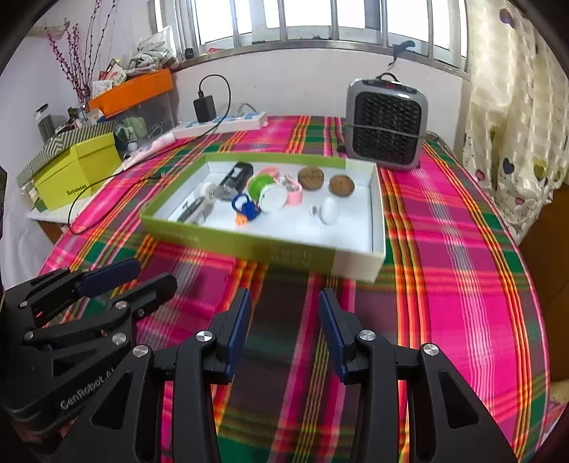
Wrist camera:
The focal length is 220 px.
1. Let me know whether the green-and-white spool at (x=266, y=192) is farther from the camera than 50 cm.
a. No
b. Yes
a. No
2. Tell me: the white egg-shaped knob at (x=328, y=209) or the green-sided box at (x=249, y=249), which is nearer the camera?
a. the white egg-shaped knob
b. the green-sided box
b. the green-sided box
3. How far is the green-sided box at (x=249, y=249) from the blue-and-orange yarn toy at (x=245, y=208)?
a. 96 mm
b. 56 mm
b. 56 mm
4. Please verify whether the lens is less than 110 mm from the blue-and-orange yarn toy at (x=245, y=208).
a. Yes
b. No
b. No
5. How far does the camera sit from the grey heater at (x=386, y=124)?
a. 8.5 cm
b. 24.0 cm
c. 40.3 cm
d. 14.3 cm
b. 24.0 cm
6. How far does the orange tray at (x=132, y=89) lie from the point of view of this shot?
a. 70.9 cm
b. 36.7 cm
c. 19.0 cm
b. 36.7 cm
